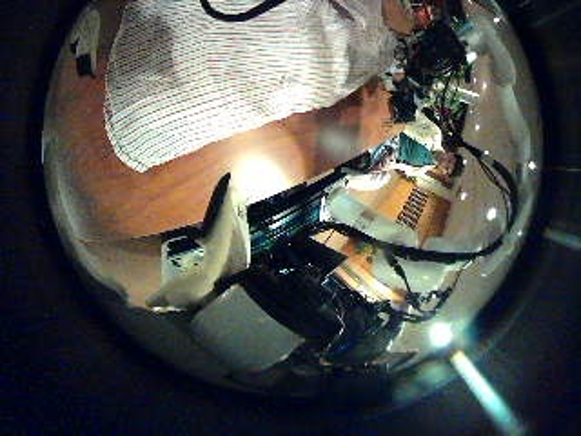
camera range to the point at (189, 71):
9.1 centimeters
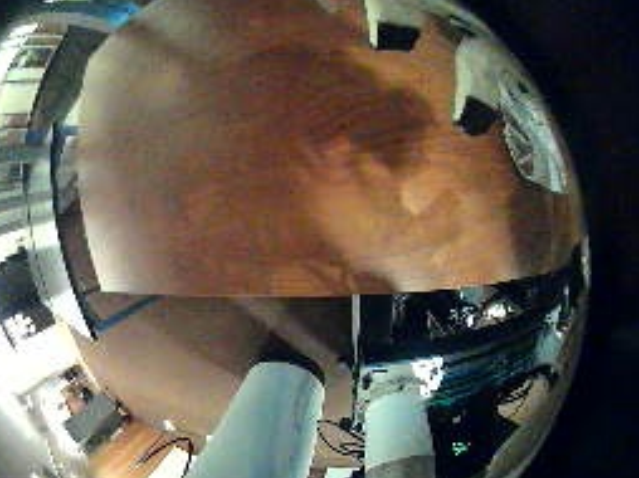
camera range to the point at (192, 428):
140.2 centimeters
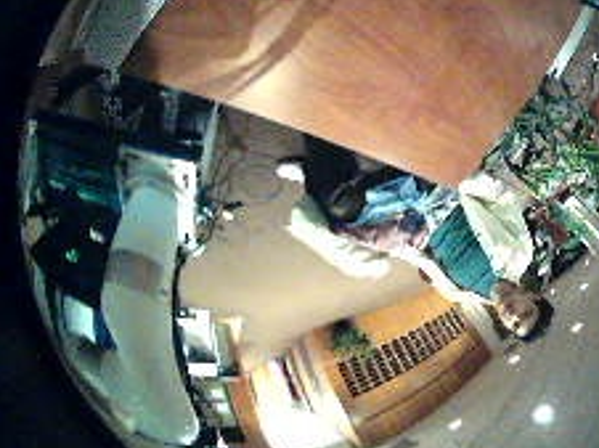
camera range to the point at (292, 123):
19.8 centimeters
